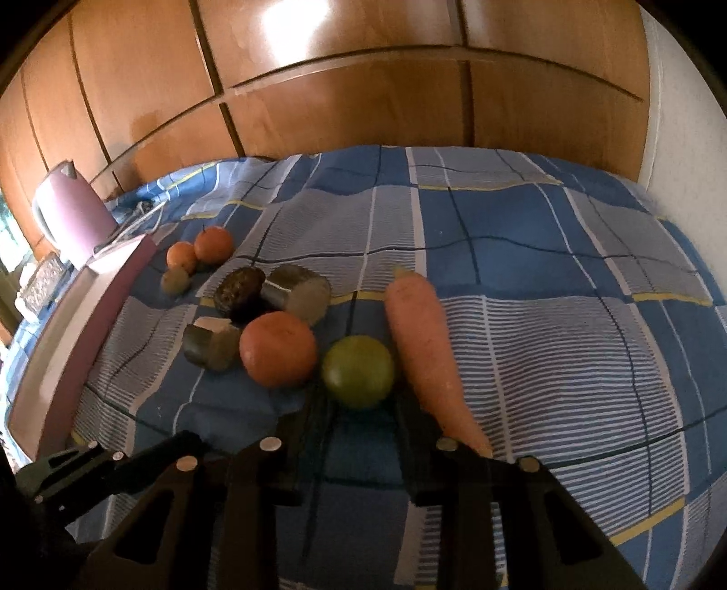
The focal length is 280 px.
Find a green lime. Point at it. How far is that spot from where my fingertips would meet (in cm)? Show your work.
Where the fingertips would meet: at (359, 393), depth ≈ 12.9 cm
Green lime: at (358, 378), depth ≈ 11.0 cm
Ahead = object depth − fingertip depth = 11.0 − 12.9 = -1.9 cm
Right of the fingertips ≈ -0.1 cm
Down from the fingertips ≈ -1.2 cm
Straight-line distance = √(ahead² + right² + down²) = √((-1.9)² + (-0.1)² + (-1.2)²) = 2.2 cm
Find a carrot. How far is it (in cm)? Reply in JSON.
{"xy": [425, 350], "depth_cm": 12.1}
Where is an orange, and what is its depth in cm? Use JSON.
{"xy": [278, 348], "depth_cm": 12.5}
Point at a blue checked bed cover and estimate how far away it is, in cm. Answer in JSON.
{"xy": [568, 282], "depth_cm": 15.5}
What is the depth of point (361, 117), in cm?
35.5
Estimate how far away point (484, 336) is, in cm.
14.1
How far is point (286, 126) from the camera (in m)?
0.37
